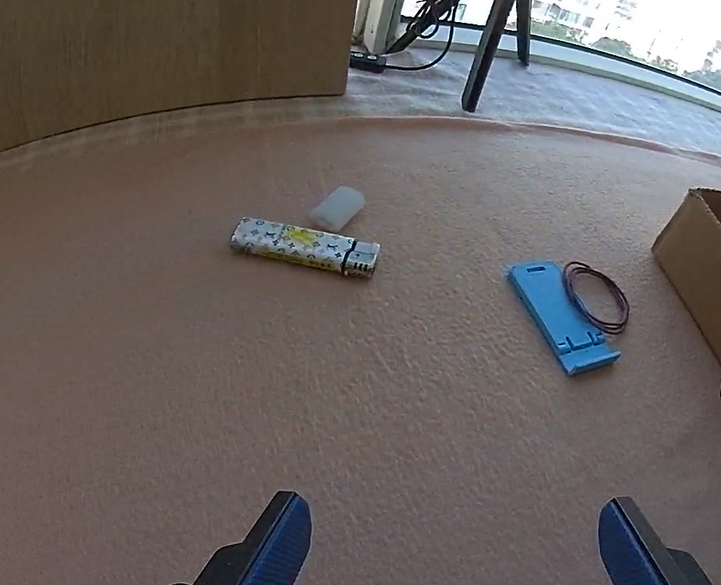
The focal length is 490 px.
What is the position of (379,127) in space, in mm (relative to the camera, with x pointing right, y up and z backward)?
(12, 144, -407)

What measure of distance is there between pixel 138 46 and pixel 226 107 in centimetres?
10.6

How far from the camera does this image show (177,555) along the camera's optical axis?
173 millimetres

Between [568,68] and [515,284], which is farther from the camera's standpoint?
[568,68]

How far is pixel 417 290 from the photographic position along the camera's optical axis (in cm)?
28.4

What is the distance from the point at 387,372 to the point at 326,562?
0.329 ft

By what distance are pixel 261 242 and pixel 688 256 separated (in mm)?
301

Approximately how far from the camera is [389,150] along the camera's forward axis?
0.382 m

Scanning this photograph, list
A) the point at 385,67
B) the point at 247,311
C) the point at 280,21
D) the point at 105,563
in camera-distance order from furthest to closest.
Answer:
1. the point at 385,67
2. the point at 280,21
3. the point at 247,311
4. the point at 105,563

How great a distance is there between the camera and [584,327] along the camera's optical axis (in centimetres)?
27.5

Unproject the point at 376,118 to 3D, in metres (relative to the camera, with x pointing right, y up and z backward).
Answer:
(0.009, 0.153, -0.409)

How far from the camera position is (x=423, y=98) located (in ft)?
1.521

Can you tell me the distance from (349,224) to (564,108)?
362 millimetres

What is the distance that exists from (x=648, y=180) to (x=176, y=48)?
0.471 meters

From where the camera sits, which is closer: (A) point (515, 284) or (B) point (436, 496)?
(B) point (436, 496)

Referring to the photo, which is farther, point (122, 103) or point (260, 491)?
point (122, 103)

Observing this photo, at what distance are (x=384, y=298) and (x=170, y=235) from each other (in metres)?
0.144

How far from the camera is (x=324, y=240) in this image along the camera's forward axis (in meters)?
0.289

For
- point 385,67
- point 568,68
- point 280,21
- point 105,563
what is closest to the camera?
point 105,563

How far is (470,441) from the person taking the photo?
222 millimetres

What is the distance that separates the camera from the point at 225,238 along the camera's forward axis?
297 millimetres

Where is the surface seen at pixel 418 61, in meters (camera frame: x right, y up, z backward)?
(0.056, 0.272, -0.524)

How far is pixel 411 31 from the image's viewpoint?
50.9 centimetres
